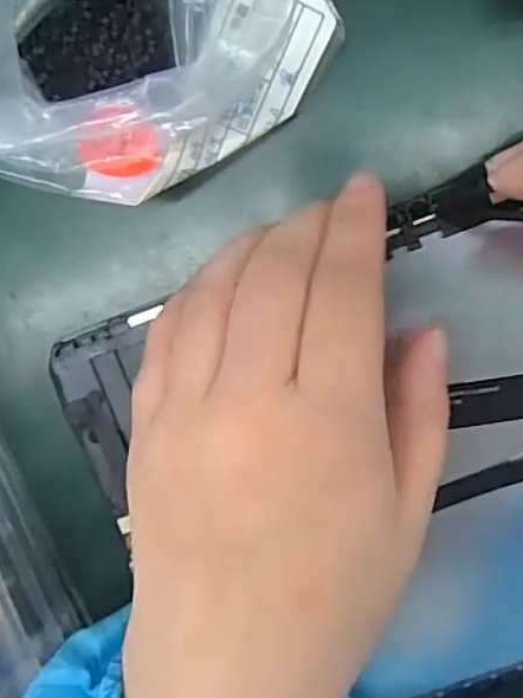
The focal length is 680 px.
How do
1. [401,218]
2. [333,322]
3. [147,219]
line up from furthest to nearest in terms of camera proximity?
[147,219]
[401,218]
[333,322]

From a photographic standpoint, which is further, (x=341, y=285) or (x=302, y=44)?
(x=302, y=44)

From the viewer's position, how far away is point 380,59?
0.22 meters

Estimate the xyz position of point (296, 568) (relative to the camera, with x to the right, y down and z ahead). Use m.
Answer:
(0.008, 0.048, 0.157)

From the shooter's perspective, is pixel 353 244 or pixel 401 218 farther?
pixel 401 218

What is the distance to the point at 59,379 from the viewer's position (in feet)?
0.70

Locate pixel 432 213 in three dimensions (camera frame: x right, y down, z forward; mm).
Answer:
(51, -41, 197)

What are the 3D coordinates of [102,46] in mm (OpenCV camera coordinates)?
(-53, -100, 216)

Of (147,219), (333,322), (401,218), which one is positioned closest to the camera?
(333,322)

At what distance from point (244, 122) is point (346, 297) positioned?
2.94 inches

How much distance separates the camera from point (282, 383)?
161 mm

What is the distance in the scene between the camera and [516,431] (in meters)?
0.21

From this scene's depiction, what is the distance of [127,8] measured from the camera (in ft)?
0.69

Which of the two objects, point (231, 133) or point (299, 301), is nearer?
point (299, 301)

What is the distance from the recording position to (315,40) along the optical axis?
0.20 metres

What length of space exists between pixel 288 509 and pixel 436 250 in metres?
0.09

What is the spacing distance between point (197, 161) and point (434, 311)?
0.278ft

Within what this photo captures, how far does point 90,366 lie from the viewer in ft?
0.70

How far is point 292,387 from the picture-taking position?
16.0 cm

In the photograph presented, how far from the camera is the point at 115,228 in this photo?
23.1 centimetres

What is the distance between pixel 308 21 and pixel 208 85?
0.04m

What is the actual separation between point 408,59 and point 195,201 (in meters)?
0.09
